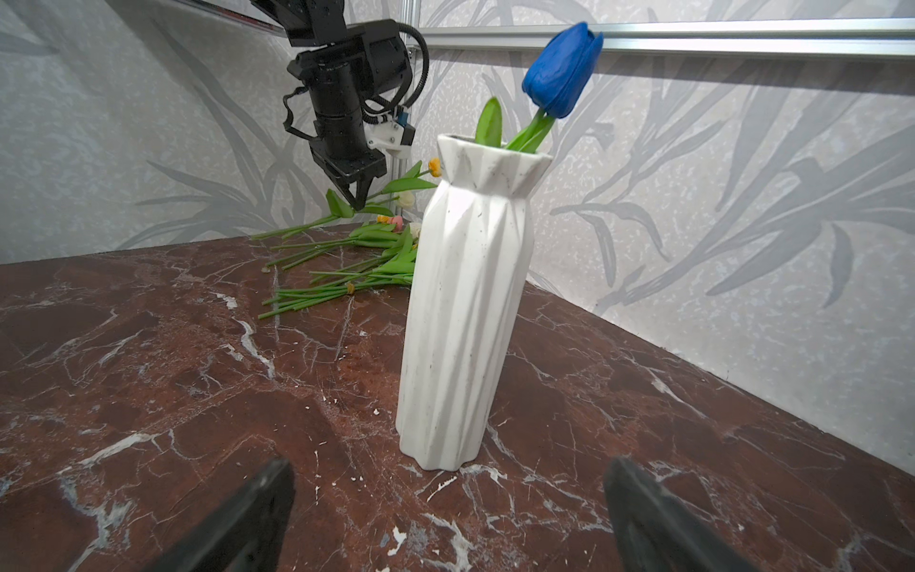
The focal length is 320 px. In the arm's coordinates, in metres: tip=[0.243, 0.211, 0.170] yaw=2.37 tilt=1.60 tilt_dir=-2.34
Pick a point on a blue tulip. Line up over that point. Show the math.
Blue tulip: pixel (557, 76)
Where the gripper would land: below the picture
Error right in the picture ≈ 0.048 m
Error up in the picture ≈ 0.141 m
Picture right, in the arm's axes = (cos(yaw), sin(yaw)) = (cos(2.37), sin(2.37)) = (-0.717, 0.697)
Picture up, in the arm's axes = (-sin(yaw), cos(yaw)) = (-0.697, -0.717)
Move = error right · picture right + error up · picture up = 0.048 · (-0.717, 0.697) + 0.141 · (-0.697, -0.717) = (-0.133, -0.068) m
New position = tip + move = (0.243, 0.211) + (-0.133, -0.068) = (0.110, 0.143) m
Length of the move = √((-0.133)² + (-0.068)²) = 0.149 m
Lined up already (within 0.02 m)? 0.149 ≥ 0.02, so no
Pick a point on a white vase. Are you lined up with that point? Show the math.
White vase: pixel (478, 231)
Where the gripper would land: below the picture
Error right in the picture ≈ 0.017 m
Error up in the picture ≈ 0.120 m
Picture right, in the arm's axes = (cos(yaw), sin(yaw)) = (cos(2.37), sin(2.37)) = (-0.717, 0.697)
Picture up, in the arm's axes = (-sin(yaw), cos(yaw)) = (-0.697, -0.717)
Move = error right · picture right + error up · picture up = 0.017 · (-0.717, 0.697) + 0.120 · (-0.697, -0.717) = (-0.096, -0.074) m
New position = tip + move = (0.243, 0.211) + (-0.096, -0.074) = (0.147, 0.137) m
Length of the move = √((-0.096)² + (-0.074)²) = 0.121 m
Lined up (within 0.02 m)? 0.121 ≥ 0.02, so no
